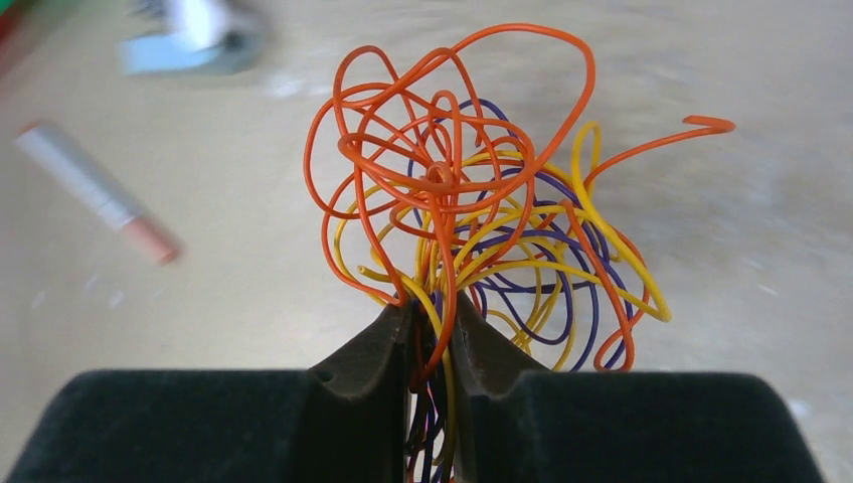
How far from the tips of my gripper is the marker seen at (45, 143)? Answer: 27.9 cm
